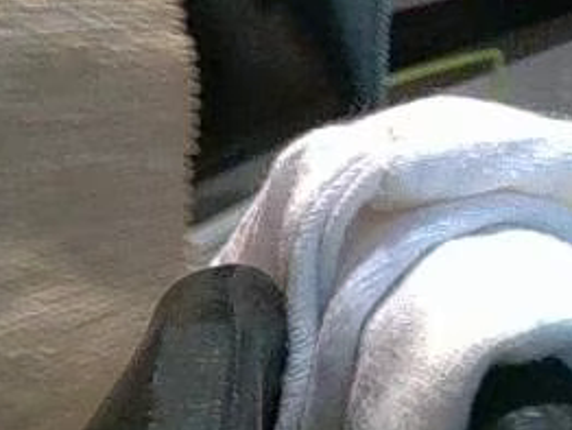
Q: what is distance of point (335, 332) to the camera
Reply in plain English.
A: It's roughly 0.077 m from the lens.
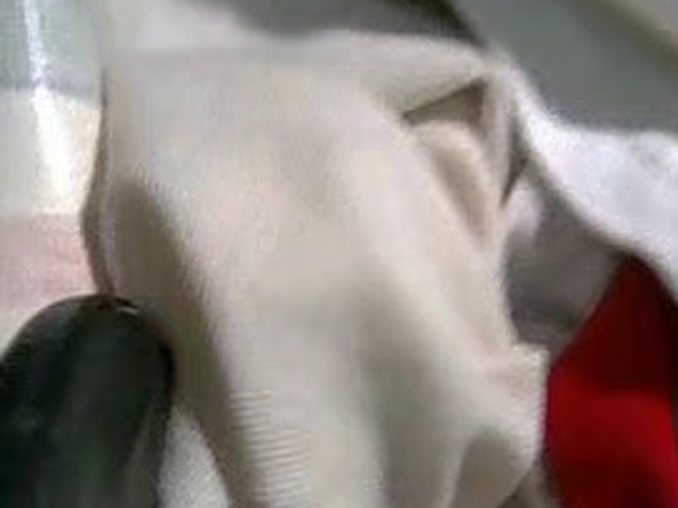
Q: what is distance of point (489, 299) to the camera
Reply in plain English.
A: It's roughly 0.114 m from the lens.
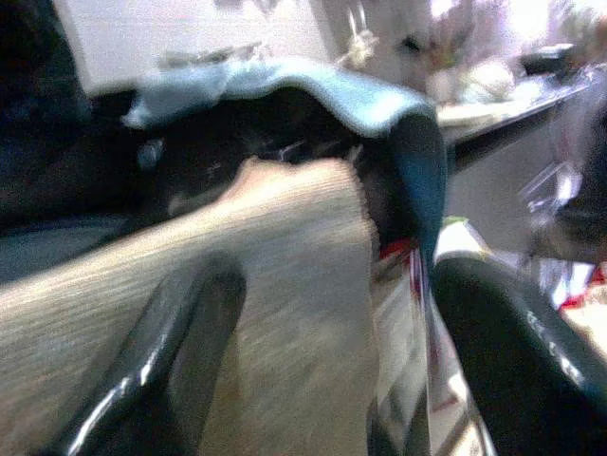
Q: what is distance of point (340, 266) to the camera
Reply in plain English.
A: It's roughly 0.138 m from the lens.
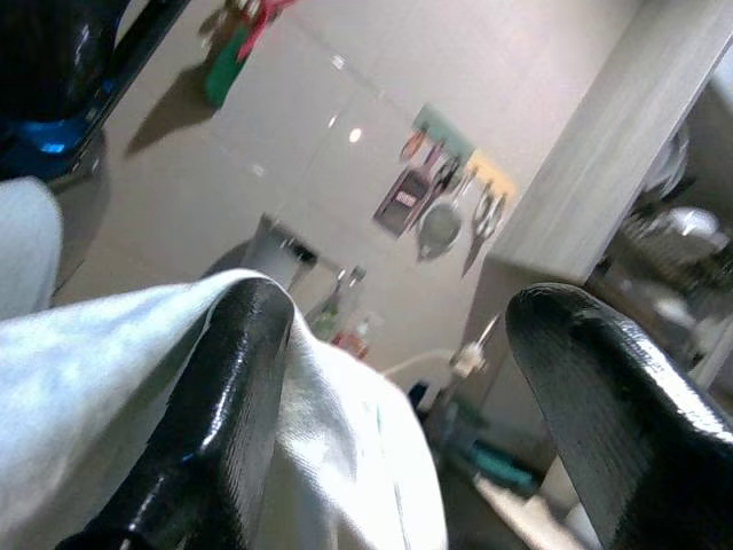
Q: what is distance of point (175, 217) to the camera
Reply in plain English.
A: It's roughly 0.896 m from the lens.
